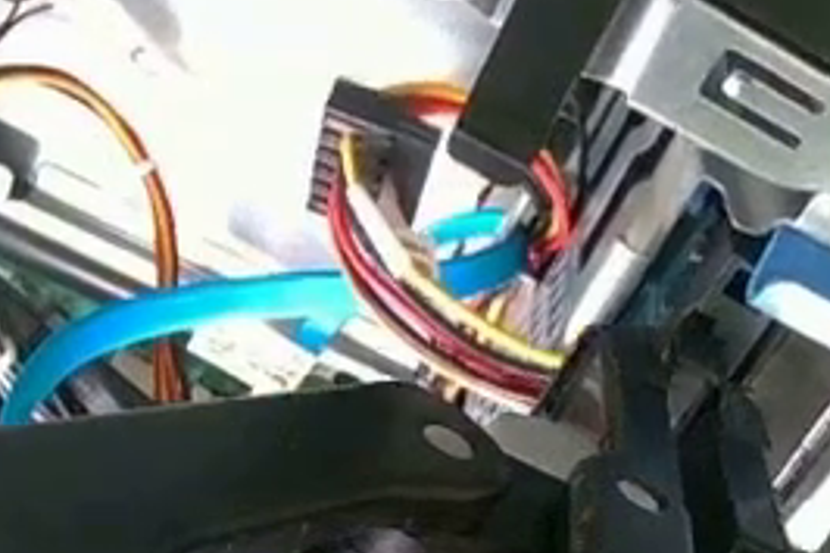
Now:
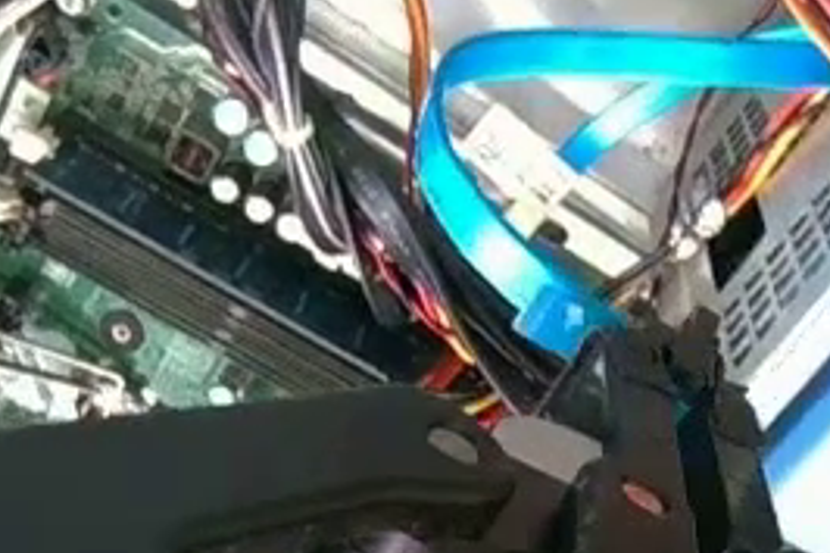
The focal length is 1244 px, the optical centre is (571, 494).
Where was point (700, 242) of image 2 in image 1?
hidden
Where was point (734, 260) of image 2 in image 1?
hidden
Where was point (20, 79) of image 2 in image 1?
out of view
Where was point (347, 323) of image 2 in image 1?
hidden
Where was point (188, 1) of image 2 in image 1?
out of view
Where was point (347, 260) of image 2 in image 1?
hidden
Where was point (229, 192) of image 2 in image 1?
hidden
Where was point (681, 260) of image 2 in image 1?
hidden
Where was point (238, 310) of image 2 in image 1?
hidden
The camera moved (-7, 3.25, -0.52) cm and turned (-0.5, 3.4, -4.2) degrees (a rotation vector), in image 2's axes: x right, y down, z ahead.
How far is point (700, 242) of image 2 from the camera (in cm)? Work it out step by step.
In image 1: hidden, so can't triangulate
Depth ≈ 26.0 cm
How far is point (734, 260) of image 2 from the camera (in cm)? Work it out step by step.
In image 1: hidden, so can't triangulate
Depth ≈ 24.3 cm
